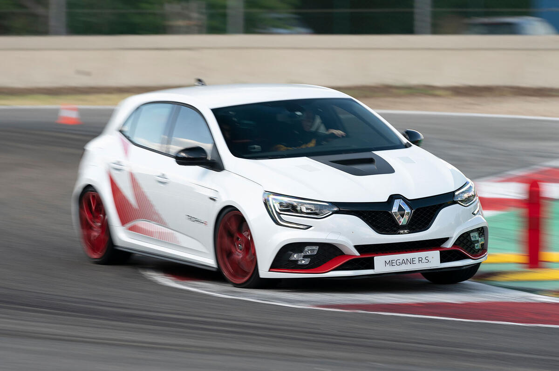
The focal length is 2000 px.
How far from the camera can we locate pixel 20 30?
62.2 metres

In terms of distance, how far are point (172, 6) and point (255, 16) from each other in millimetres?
3185

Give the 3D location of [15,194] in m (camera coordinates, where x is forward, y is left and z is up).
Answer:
(27.16, 3.59, -0.13)

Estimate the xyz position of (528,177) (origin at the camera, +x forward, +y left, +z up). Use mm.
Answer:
(28344, -3520, 119)

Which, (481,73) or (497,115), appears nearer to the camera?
(497,115)

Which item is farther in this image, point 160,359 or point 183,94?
point 183,94

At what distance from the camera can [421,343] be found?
11602mm

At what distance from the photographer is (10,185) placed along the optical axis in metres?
28.8

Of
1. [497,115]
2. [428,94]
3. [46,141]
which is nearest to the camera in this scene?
[46,141]

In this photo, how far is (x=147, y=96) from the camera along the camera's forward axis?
61.2 feet

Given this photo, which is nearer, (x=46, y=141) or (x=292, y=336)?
(x=292, y=336)

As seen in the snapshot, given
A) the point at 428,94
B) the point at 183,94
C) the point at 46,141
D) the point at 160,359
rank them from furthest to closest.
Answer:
the point at 428,94 → the point at 46,141 → the point at 183,94 → the point at 160,359

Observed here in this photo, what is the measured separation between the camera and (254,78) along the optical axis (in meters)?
58.6

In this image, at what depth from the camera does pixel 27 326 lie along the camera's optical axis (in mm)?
12648

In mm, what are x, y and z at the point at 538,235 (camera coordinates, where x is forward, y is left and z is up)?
(17562, -2275, -437)

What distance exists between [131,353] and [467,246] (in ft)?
15.2

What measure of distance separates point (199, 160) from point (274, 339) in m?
3.93

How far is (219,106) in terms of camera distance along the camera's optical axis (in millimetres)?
16719

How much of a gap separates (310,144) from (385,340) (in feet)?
14.8

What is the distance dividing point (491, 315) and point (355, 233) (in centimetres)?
135

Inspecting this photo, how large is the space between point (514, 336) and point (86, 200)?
7.78 metres

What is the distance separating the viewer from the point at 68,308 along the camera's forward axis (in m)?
13.8

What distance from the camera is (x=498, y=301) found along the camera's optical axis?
14539mm
